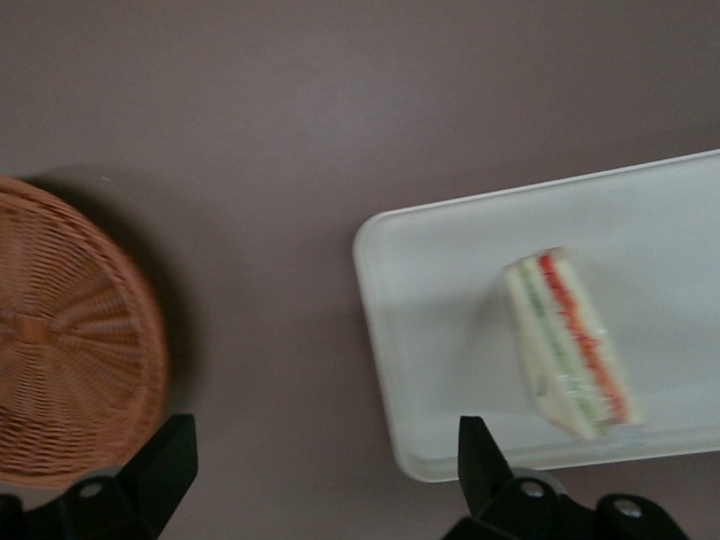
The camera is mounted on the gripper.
Query: Range to point (537, 409)?
1. 15.9 inches
2. 32.6 inches
Result: 1
Query: camera to point (589, 456) distance pls
1. 16.0 inches
2. 31.1 inches
Result: 1
Query: how far point (537, 409) from point (589, 456)
1. 2.7 inches
2. 1.8 inches
Result: 1
Query: Point (123, 192) is how far from the camera?
1. 15.4 inches
2. 42.2 inches
3. 70.0 inches
4. 25.5 inches
Result: 1
Query: Point (171, 72) is how far from point (530, 501)?
1. 15.4 inches
2. 1.5 inches
3. 7.0 inches
4. 3.2 inches
Result: 1
Query: What's the depth of point (335, 13) in this frame?
1. 13.4 inches
2. 8.0 inches
Result: 1
